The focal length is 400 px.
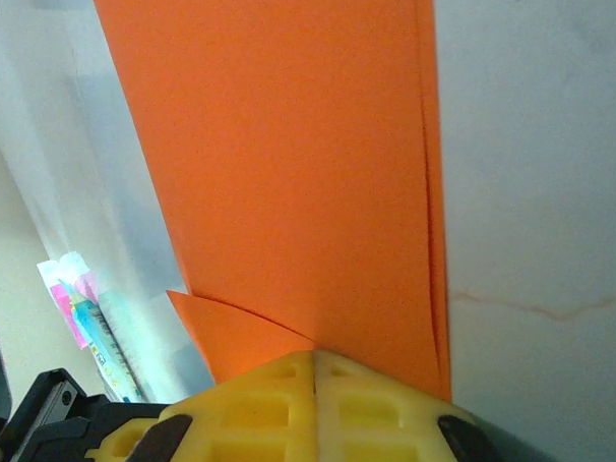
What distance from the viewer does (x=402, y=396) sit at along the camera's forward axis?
0.229ft

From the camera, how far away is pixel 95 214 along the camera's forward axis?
9.18 inches

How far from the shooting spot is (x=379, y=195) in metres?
0.063

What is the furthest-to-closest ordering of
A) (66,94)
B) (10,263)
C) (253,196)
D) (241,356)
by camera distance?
(10,263) > (66,94) > (241,356) > (253,196)

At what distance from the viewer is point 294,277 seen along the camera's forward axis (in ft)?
0.292

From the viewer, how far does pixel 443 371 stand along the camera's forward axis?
0.066 meters

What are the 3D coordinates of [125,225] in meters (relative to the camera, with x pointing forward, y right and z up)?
(0.188, -0.086, 0.003)

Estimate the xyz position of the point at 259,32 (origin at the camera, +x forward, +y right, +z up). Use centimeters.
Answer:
(6.9, -0.8, 3.5)

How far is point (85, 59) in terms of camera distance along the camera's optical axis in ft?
0.474

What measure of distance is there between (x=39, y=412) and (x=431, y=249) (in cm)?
18.0

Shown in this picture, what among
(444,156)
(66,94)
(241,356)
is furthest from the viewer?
(66,94)

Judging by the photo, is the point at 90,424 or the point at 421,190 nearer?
the point at 421,190

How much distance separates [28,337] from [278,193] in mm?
733

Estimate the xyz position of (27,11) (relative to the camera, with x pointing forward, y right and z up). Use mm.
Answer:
(183, -130, 101)

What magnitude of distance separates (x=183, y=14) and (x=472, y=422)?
0.314 feet

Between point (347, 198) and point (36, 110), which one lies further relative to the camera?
point (36, 110)

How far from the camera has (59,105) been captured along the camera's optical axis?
203 millimetres

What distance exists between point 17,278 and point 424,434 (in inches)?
29.09

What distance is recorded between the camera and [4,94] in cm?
34.2

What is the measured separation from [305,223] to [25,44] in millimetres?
222

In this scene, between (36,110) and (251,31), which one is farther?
(36,110)

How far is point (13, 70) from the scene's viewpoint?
26.7cm

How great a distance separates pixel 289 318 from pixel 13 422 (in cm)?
13.4
